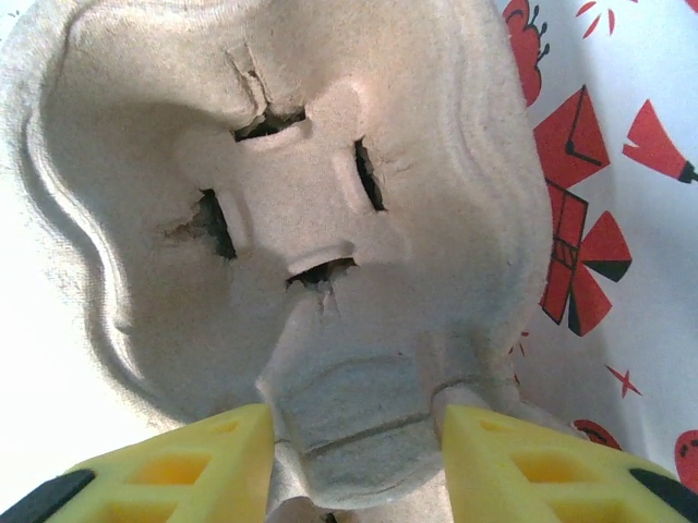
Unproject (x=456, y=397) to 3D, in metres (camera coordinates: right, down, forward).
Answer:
(0.022, 0.028, 0.090)

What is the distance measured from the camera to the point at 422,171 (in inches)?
3.79

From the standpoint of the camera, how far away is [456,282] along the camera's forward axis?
3.84 inches

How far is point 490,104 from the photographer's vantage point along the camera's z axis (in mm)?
84

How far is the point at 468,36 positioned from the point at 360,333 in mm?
66

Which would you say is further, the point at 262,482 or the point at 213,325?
the point at 213,325

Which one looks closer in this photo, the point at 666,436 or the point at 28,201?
the point at 28,201

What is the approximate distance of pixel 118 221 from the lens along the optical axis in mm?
87

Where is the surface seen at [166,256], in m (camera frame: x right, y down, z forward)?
(-0.042, -0.002, 0.096)

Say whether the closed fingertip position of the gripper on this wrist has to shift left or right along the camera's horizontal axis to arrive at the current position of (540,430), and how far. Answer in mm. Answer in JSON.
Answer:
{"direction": "right", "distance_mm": 32}

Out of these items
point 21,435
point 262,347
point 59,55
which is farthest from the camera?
point 21,435

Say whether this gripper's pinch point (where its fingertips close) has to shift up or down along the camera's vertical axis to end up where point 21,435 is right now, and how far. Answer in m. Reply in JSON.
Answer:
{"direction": "down", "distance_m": 0.040}

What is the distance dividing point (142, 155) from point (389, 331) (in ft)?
0.228

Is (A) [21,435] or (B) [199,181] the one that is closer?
(B) [199,181]

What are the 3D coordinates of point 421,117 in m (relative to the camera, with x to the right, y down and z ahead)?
(0.015, -0.032, 0.092)

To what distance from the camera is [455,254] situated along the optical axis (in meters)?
0.097

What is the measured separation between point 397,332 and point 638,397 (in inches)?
2.73

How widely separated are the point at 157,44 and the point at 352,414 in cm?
8.5

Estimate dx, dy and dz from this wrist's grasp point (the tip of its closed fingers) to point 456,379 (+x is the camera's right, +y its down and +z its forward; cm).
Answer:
(2.2, -1.0, 0.0)

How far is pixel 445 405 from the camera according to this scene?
8.9 centimetres

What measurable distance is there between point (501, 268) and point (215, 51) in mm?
75

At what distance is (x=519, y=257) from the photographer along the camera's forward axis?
0.291ft

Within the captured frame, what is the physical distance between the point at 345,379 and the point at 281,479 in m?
0.029

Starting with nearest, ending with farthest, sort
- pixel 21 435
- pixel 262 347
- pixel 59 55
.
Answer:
pixel 59 55 < pixel 262 347 < pixel 21 435

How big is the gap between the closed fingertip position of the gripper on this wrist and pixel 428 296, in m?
0.033

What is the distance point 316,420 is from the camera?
0.092 m

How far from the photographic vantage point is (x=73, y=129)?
84 mm
